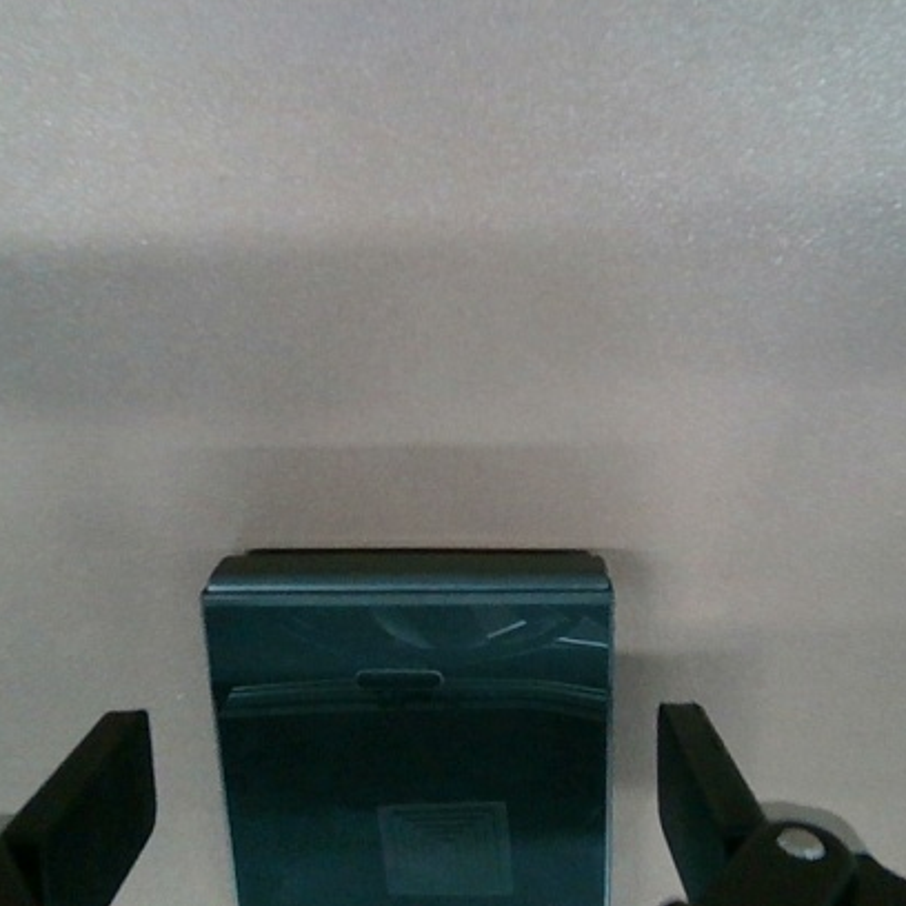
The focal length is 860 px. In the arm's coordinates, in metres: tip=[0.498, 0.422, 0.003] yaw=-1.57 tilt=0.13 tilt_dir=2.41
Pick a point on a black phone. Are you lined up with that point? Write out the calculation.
Black phone: pixel (407, 742)
Where the gripper would land: (406, 722)
Gap right in the picture ~ 0.003 m
Gap up in the picture ~ 0.009 m (measured in the arm's xy plane; from this camera angle, the point appears below the landing spot)
Picture right, in the arm's axes = (cos(yaw), sin(yaw)) = (cos(-1.57), sin(-1.57)) = (0.001, -1.000)
Picture up, in the arm's axes = (-sin(yaw), cos(yaw)) = (1.000, 0.001)
Move = gap right * picture right + gap up * picture up = 0.003 * (0.001, -1.000) + 0.009 * (1.000, 0.001) = (0.009, -0.003) m
Goal = tip + move = (0.498, 0.422) + (0.009, -0.003) = (0.507, 0.419) m
Distance to move = sqrt(0.009**2 + (-0.003)**2) = 0.009 m
Lined up (within 0.02 m)? 0.009 < 0.02, so yes
